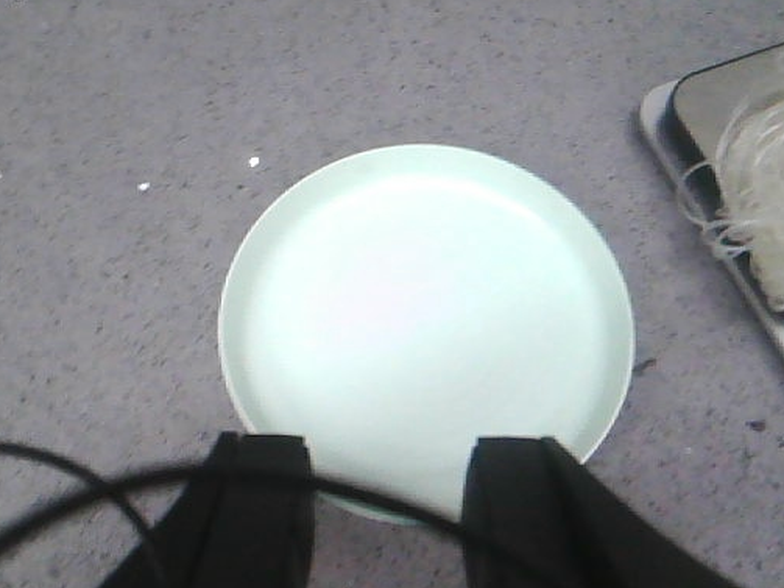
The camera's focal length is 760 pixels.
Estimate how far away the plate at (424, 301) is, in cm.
33.9
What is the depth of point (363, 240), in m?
0.374
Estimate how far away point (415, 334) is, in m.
0.356
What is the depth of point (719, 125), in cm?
36.0
